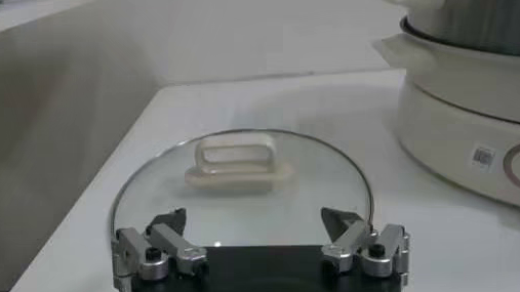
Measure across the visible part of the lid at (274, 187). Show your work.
Real size ≈ 29.1 cm
Endpoints: (122, 187), (369, 187)
Apparent size = 369 - 122 = 247 px
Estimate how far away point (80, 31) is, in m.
0.694
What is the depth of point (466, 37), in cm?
29.2
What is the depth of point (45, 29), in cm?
69.5
